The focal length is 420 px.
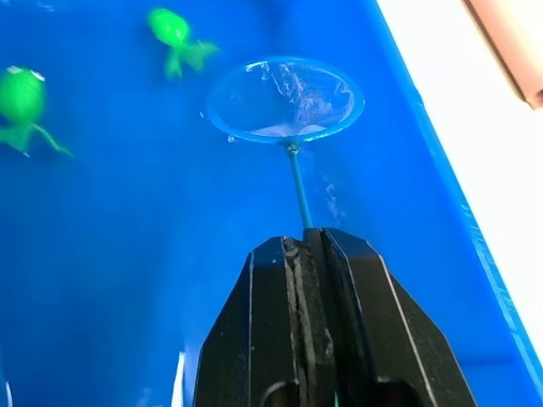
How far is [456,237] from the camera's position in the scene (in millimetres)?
167

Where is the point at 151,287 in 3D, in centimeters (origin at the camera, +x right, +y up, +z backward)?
(-4.8, -3.3, -16.8)

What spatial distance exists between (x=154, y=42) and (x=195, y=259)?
0.111 meters

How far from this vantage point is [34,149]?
168mm

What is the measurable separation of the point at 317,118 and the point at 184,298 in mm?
94

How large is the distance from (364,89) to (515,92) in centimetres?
25.0

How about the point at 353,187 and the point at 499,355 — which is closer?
the point at 499,355

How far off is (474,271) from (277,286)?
122mm

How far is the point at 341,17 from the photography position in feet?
0.692

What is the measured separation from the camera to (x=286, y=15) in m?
0.246

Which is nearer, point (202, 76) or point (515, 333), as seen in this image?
point (515, 333)

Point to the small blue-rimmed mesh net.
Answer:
(285, 99)

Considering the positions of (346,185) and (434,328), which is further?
(346,185)

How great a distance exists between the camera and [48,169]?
16.8 centimetres

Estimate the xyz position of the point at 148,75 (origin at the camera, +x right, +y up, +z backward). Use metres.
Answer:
(-0.058, 0.060, -0.201)

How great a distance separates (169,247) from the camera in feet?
0.578

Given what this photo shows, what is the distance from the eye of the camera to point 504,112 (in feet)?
1.163

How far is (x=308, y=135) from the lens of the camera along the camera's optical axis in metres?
0.175
